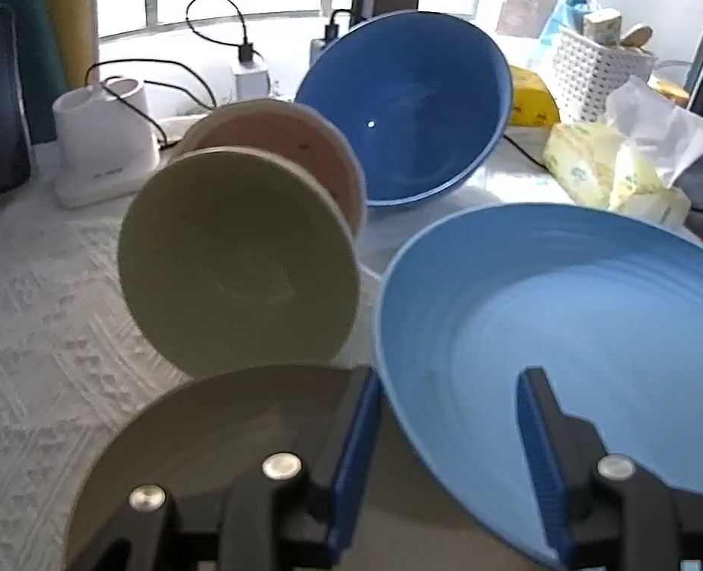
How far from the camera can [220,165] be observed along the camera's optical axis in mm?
198

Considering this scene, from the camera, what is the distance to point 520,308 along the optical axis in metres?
0.18

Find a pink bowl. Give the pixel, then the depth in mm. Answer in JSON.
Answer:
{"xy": [291, 141], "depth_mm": 249}

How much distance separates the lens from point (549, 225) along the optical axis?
8.05 inches

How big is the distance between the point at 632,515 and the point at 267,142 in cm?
24.5

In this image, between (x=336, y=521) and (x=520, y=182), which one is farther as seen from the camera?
(x=520, y=182)

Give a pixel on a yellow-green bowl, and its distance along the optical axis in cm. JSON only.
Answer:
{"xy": [238, 262], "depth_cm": 26.1}

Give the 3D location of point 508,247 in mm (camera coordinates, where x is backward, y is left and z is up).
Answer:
(-198, -70, 17)

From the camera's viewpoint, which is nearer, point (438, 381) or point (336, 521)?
point (336, 521)

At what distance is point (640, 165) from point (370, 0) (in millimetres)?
384

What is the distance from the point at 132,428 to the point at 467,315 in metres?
0.15

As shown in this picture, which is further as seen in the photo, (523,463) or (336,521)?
(523,463)

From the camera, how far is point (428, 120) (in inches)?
14.59

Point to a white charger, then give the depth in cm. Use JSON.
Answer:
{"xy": [98, 141], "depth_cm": 35.1}

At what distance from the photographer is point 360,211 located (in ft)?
0.85

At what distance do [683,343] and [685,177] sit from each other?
1.036 feet

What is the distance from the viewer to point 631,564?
0.05m

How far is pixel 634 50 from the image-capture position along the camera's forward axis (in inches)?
16.34

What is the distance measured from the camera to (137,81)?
0.37 m

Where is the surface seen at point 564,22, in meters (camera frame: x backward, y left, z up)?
(-0.442, -0.242, 0.318)

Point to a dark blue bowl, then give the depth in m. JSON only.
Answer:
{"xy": [407, 103], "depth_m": 0.374}
